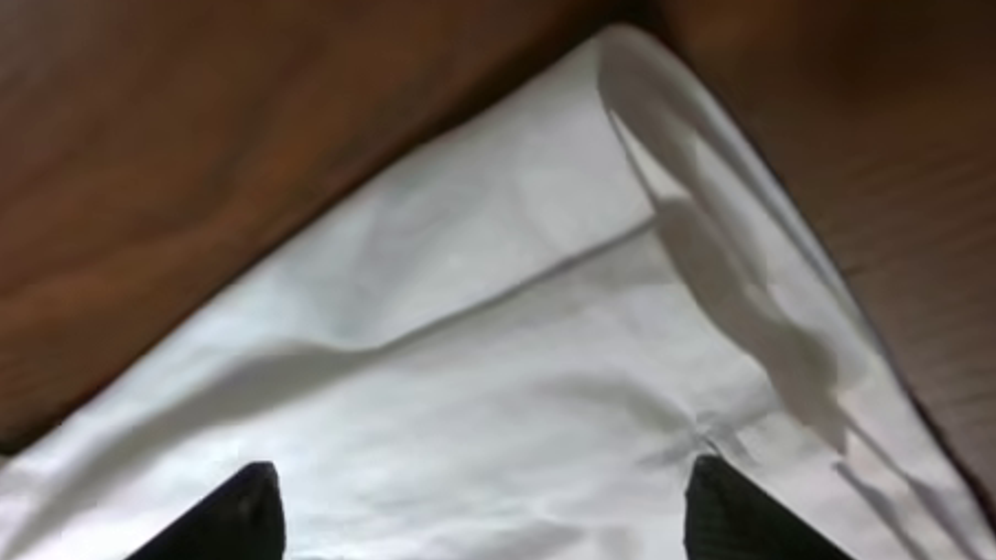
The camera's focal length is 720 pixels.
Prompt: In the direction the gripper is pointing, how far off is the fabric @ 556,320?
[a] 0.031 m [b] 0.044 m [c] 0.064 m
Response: c

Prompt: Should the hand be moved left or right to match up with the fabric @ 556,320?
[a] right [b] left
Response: a

